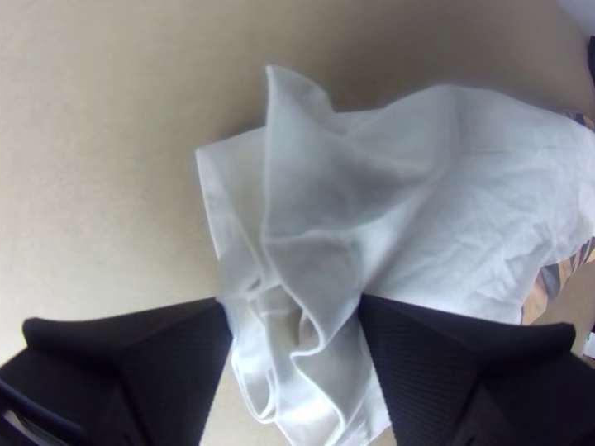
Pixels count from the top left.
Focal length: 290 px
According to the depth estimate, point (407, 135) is 11.3 cm from the camera.
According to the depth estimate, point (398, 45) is 12.2 cm from the camera.
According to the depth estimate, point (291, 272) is 9.8 cm from the camera.
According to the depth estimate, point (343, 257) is 10.6 cm from the camera.
